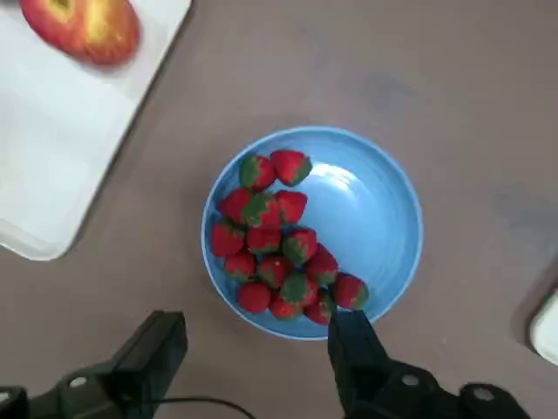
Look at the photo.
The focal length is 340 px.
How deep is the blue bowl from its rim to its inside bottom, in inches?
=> 1 inch
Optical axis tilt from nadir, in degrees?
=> 11 degrees
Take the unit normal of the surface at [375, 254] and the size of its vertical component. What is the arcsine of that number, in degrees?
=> 80 degrees
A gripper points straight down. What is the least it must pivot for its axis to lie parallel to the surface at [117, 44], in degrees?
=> 8 degrees
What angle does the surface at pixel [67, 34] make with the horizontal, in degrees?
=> 17 degrees
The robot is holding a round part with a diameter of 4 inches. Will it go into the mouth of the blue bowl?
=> Yes
